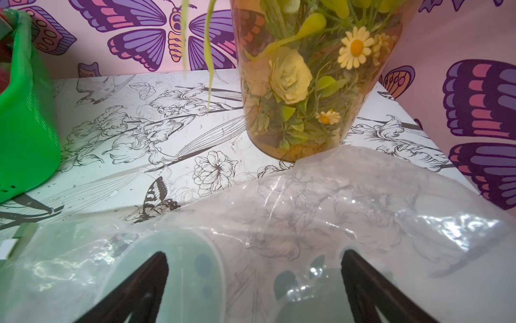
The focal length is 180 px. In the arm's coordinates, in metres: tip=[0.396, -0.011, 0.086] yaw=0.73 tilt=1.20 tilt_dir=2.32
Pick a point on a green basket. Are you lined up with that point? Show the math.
Green basket: at (38, 153)
Going straight down, the gripper lands at: (256, 288)
Gap right in the picture ≈ -0.237 m
Gap up in the picture ≈ 0.107 m
Picture right, in the arm's axes = (cos(yaw), sin(yaw)) = (cos(0.73), sin(0.73)) = (0.745, 0.667)
Picture up, in the arm's axes = (-sin(yaw), cos(yaw)) = (-0.667, 0.745)
Move = gap right × picture right + gap up × picture up = -0.237 × (0.745, 0.667) + 0.107 × (-0.667, 0.745) = (-0.248, -0.078) m
Goal = tip + move = (0.396, -0.011) + (-0.248, -0.078) = (0.148, -0.089) m
Distance to move = √((-0.248)² + (-0.078)²) = 0.260 m
Lined up (within 0.02 m)? 0.260 ≥ 0.02, so no
